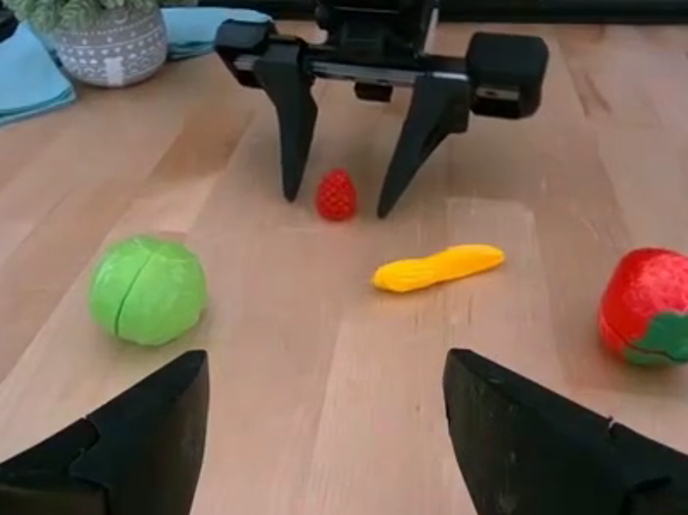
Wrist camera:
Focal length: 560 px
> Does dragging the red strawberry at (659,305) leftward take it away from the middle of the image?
no
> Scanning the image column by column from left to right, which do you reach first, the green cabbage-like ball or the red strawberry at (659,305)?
the green cabbage-like ball
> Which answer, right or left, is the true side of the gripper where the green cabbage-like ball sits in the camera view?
left
